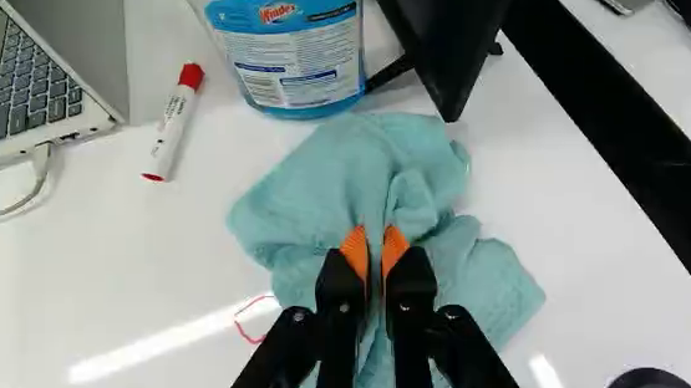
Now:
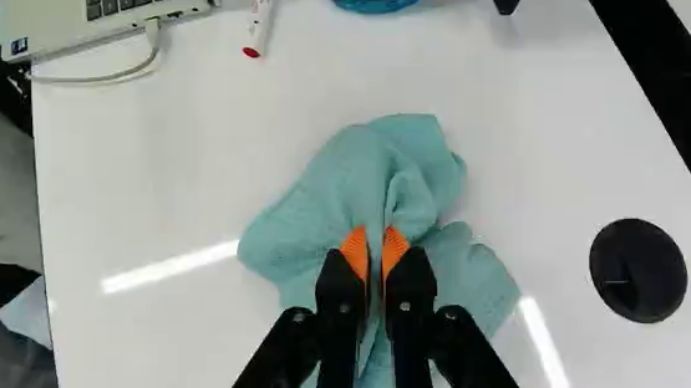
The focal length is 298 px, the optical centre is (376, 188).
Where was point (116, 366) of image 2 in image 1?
out of view
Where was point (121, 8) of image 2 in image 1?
[10, 132]
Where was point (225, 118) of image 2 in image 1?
[114, 264]
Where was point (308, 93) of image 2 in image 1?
[221, 224]
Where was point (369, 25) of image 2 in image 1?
[299, 133]
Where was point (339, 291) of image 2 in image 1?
on the gripper
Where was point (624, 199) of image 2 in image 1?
[629, 340]
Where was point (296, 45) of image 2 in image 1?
[212, 163]
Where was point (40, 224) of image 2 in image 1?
out of view
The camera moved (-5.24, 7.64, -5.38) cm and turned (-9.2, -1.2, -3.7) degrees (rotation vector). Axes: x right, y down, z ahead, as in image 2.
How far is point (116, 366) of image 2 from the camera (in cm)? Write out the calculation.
In image 1: out of view, so can't triangulate
Estimated depth ≈ 23.2 cm
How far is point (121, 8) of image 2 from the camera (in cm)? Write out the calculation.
In image 1: (10, 132)
Lens distortion: too large to triangulate
Estimated depth ≈ 29.7 cm
